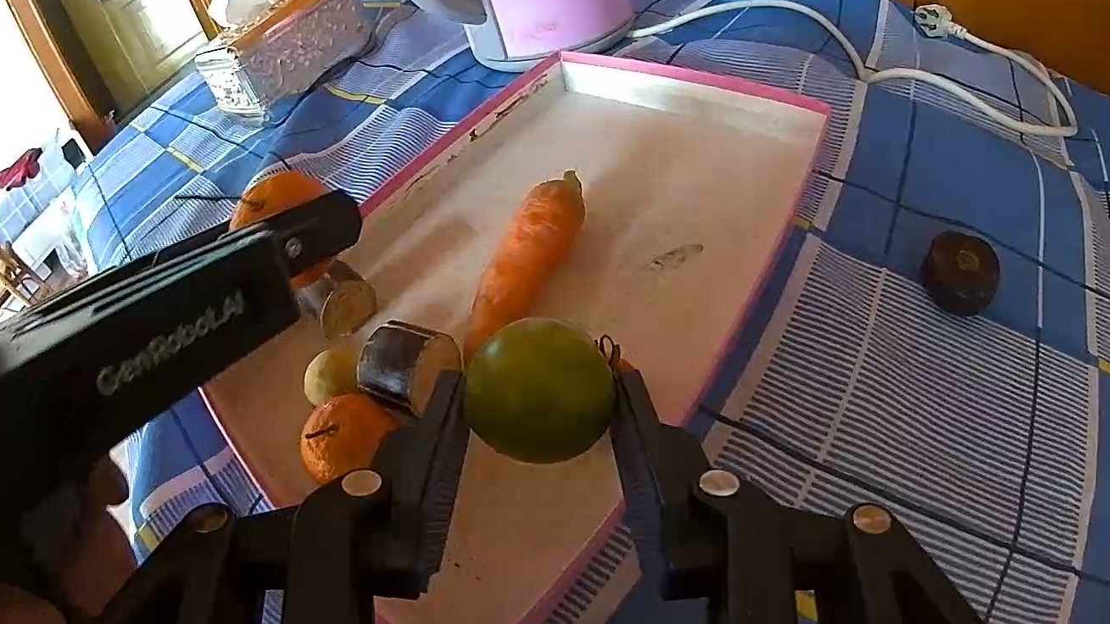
- In the robot's view, is the green fruit @ (538, 385) narrower than 2.6 inches? Return JSON.
- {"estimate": true}
- If the robot picked up the small orange fruit @ (344, 431), which horizontal direction would it need to carry it to reach the carrot? Return JSON.
- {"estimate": "right"}
- which direction does the pink-rimmed tray @ (693, 167) need to be dragged to reach the small orange fruit @ (344, 431), right or left? Return JSON.
- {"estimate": "left"}
- Going by the image alone, is the small orange fruit @ (344, 431) on the right or the left of the green fruit @ (538, 385)? Return JSON.
- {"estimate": "left"}
- Assuming the small orange fruit @ (344, 431) stays put, should the carrot be carried down or up in the picture to reach it? Return JSON.
- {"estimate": "down"}
